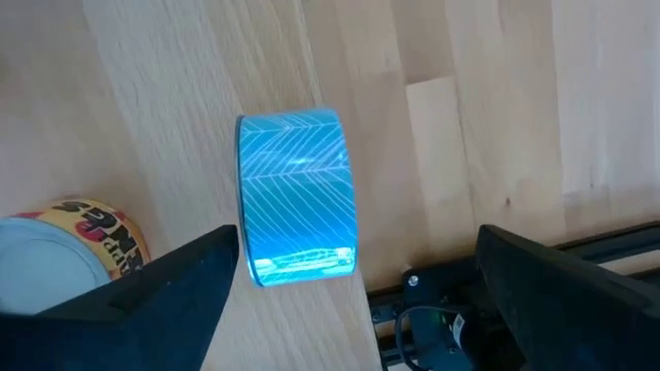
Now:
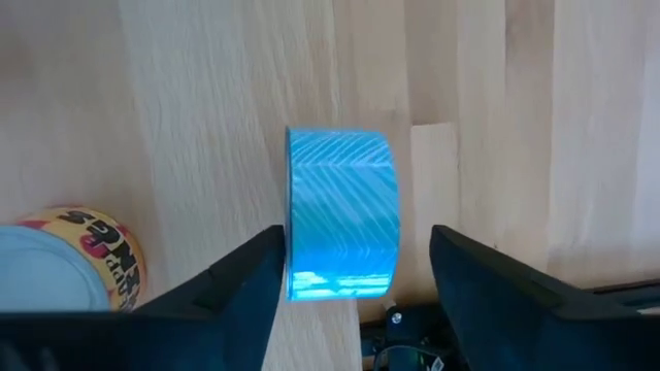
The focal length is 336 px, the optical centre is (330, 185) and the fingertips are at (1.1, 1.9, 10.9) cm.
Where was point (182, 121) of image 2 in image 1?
[159, 102]
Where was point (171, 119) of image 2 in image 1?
[149, 101]
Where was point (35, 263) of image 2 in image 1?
[36, 252]
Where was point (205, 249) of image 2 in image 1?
[202, 225]
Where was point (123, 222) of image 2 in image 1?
[118, 207]
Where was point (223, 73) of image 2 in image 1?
[193, 50]
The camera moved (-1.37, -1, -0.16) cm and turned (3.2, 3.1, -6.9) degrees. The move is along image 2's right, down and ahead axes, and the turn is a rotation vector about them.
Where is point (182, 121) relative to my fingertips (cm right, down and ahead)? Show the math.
Same point in image 1: (159, 102)
Lens distortion: small
Corrected for the turn = (159, 102) rotated by (-3.2, -3.1, 6.9) degrees = (149, 98)
Shift in x = 149 - 182 = -33 px
Pixels from centre = 149 - 330 = -181 px
Depth = (focal length · move right - pixels from centre · move ahead) / shift = (336 · (-1.37) - (-181) · (-0.16)) / (-33) = (-460.32 - 28.96) / (-33) = -489.28 / (-33) = 14.8 cm
Right of the camera = (x - centre x) · depth / focal length = (182 - 330) · 14.8 / 336 = -6.5 cm
Down from the camera = (y - centre y) · depth / focal length = (121 - 185) · 14.8 / 336 = -2.8 cm
Offset = (right, down, depth) - fingertips = (-6.5, -2.8, 14.8) - (1.1, 1.9, 10.9) = (-7.6, -4.7, 3.9) cm
Between the fingers? no
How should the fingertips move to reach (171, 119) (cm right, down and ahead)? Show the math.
Same point in image 1: (149, 101)
Lens distortion: small
Corrected for the turn = (149, 101) rotated by (-3.2, -3.1, 6.9) degrees = (138, 96)
Shift in x = 138 - 171 = -33 px
Pixels from centre = 138 - 330 = -192 px
Depth = (focal length · move right - pixels from centre · move ahead) / shift = (336 · (-1.37) - (-192) · (-0.16)) / (-33) = (-460.32 - 30.72) / (-33) = -491.04 / (-33) = 14.9 cm
Right of the camera = (x - centre x) · depth / focal length = (171 - 330) · 14.9 / 336 = -7.1 cm
Down from the camera = (y - centre y) · depth / focal length = (119 - 185) · 14.9 / 336 = -2.9 cm
Offset = (right, down, depth) - fingertips = (-7.1, -2.9, 14.9) - (1.1, 1.9, 10.9) = (-8.2, -4.8, 4.0) cm
Between the fingers? no
